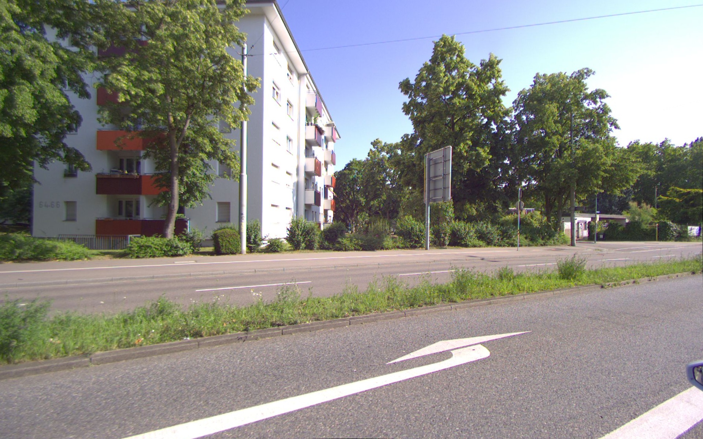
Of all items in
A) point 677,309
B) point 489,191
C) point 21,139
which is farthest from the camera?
point 489,191

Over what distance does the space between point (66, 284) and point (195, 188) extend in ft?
27.5

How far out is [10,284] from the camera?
9026 millimetres

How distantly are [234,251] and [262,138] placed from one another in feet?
27.4

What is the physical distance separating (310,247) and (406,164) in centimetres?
1638

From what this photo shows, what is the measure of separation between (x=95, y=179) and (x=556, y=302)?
25.4 m

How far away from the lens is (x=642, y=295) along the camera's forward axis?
7.59 meters

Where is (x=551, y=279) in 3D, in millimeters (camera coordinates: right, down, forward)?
(4561, 1280, 8349)

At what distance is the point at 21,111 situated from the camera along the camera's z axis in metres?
10.8

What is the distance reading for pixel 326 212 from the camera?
4883 cm

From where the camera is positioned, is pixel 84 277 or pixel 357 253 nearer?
pixel 84 277

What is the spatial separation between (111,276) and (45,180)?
60.7 feet

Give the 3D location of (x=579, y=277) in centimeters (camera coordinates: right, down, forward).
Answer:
(554, 131, 887)

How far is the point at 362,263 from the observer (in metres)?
14.3

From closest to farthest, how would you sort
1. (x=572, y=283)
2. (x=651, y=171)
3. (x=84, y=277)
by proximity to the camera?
(x=572, y=283) → (x=84, y=277) → (x=651, y=171)

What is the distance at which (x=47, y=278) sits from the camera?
370 inches

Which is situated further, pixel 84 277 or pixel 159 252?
pixel 159 252

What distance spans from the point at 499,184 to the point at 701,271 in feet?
71.0

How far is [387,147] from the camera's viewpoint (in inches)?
2143

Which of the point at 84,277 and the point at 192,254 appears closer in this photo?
the point at 84,277

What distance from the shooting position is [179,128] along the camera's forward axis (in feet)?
50.9

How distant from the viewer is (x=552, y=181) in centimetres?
2757

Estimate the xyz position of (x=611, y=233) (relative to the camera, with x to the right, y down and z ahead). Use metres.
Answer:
(30.63, 1.25, 42.88)
